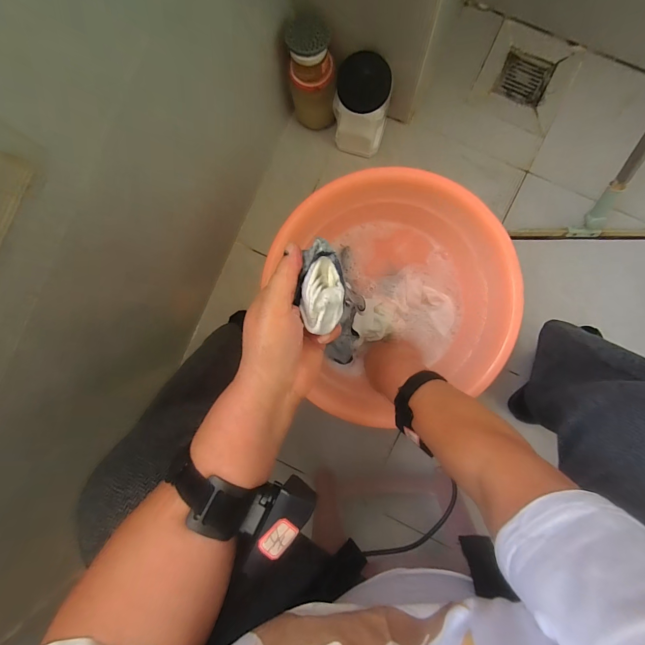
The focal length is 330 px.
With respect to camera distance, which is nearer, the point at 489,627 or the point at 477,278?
the point at 489,627

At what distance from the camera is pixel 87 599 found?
20.9 centimetres

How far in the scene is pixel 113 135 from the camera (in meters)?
0.358

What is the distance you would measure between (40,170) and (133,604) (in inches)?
14.06

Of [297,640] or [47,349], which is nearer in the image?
[297,640]

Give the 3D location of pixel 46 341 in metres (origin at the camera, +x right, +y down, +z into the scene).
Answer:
(-0.322, 0.022, 0.393)

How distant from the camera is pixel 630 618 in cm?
14.1

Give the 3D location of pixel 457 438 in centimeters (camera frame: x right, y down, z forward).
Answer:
(12.0, 10.4, 29.0)

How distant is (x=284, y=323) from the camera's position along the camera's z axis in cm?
24.3

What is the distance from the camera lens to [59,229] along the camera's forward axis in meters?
0.344

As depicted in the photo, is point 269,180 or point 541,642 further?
point 269,180

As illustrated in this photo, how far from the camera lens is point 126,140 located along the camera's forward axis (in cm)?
37.7

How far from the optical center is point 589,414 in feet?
1.119

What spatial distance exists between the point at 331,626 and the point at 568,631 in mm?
129

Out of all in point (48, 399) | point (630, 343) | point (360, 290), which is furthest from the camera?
point (630, 343)

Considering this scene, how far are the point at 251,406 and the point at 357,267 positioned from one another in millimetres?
396

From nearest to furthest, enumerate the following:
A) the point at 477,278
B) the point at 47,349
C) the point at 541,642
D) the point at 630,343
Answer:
the point at 541,642, the point at 47,349, the point at 477,278, the point at 630,343

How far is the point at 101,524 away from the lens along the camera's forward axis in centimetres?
26.4

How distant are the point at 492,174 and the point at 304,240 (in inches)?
18.55

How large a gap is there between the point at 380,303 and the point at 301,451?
38.6 centimetres

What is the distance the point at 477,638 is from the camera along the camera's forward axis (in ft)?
0.567

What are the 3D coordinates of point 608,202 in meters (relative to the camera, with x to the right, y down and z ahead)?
(0.520, -0.218, 0.586)

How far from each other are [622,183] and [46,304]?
0.853m
